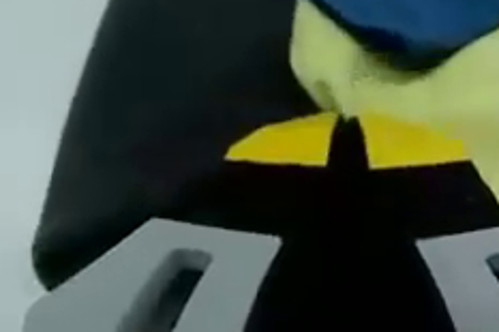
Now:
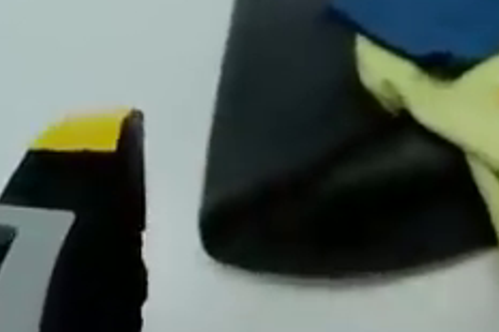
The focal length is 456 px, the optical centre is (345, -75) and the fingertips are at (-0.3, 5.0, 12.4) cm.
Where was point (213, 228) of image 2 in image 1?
[48, 265]
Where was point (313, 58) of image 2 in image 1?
[229, 23]
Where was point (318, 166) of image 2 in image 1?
[197, 193]
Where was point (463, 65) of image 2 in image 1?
[428, 47]
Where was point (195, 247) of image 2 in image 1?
[31, 291]
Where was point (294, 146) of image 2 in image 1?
[168, 162]
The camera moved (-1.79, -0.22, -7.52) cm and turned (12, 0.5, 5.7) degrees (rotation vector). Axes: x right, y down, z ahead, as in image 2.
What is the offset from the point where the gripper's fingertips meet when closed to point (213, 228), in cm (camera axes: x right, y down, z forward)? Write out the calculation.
In image 1: (48, 265)
Lens distortion: too large to triangulate
Estimated depth ≈ 13.7 cm
Right of the camera ≈ -4.9 cm
Down from the camera ≈ 11.3 cm
Offset = (right, down, depth) - fingertips = (-4.9, 11.3, 13.7) - (-0.3, 5.0, 12.4) = (-4.6, 6.3, 1.3) cm
If I closed now, would that point be between the fingertips? no
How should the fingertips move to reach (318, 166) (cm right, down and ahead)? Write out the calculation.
In image 1: (197, 193)
Lens distortion: large, but it has little effect on this depth
Without the rotation = (197, 193) rotated by (-12, -0.5, -5.7) degrees = (204, 360)
Parallax in y = 360 - 166 = 194 px
Pixels from centre = 360 - (-75) = 435 px
Depth = (focal length * move down - pixels from centre * move ahead) / parallax = (456 * (-0.22) - 435 * (-7.52)) / 194 = (-100.32 - (-3271.2)) / 194 = 3170.88 / 194 = 16.3 cm
Right of the camera ≈ -1.1 cm
Down from the camera ≈ 9.6 cm
Offset = (right, down, depth) - fingertips = (-1.1, 9.6, 16.3) - (-0.3, 5.0, 12.4) = (-0.8, 4.6, 3.9) cm
If I closed now, would that point be between the fingertips? no
